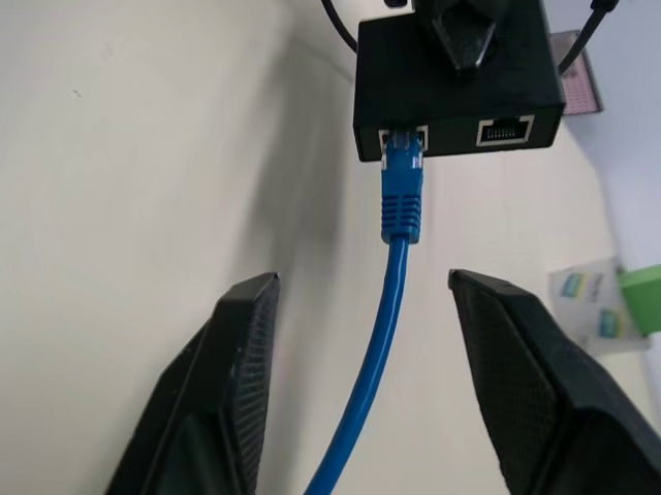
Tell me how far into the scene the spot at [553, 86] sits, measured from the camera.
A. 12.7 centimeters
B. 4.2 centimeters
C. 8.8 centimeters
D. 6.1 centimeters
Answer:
A. 12.7 centimeters
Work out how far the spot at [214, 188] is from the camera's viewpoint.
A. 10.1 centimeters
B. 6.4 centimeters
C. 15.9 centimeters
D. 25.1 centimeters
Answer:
C. 15.9 centimeters
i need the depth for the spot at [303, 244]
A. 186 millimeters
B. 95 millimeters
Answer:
A. 186 millimeters
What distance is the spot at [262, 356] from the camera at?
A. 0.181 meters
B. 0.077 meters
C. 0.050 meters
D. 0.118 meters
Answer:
B. 0.077 meters
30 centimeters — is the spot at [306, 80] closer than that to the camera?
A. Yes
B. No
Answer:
A. Yes
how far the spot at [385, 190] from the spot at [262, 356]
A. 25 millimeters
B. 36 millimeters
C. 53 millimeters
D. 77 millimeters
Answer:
D. 77 millimeters
